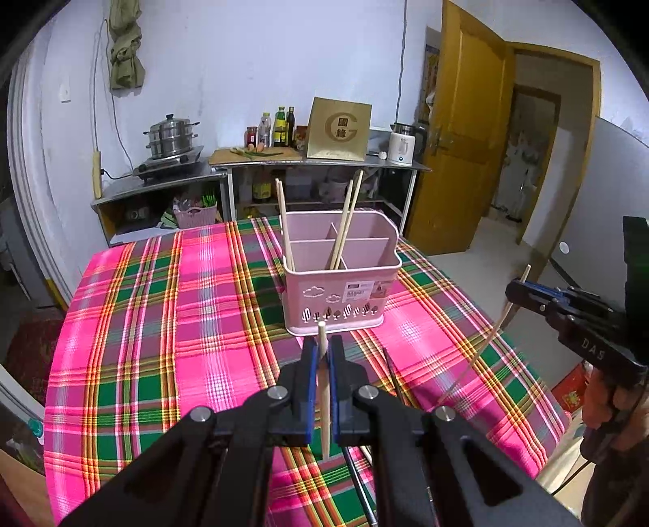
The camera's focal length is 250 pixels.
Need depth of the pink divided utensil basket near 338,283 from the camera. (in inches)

about 11.7 inches

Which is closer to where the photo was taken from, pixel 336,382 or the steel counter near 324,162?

pixel 336,382

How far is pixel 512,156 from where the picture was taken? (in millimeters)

about 2469 millimeters

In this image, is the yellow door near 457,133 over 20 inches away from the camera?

yes

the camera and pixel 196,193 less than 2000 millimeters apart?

yes

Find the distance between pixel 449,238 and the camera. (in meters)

about 1.821 meters

